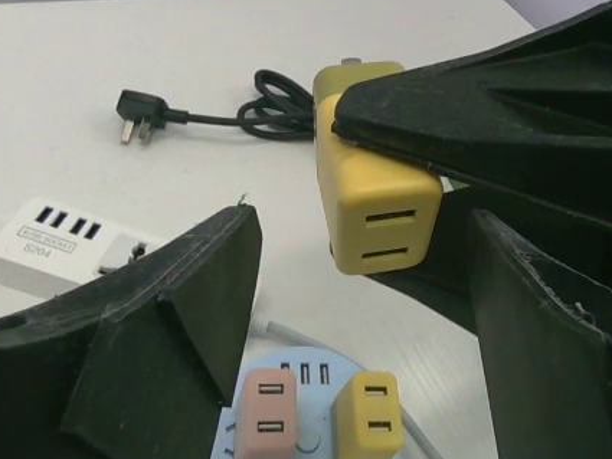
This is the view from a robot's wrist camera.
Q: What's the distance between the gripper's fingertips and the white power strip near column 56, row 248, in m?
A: 0.267 m
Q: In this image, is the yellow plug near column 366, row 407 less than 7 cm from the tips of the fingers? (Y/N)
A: N
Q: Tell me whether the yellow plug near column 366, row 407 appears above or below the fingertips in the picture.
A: below
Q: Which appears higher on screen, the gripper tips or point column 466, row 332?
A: the gripper tips
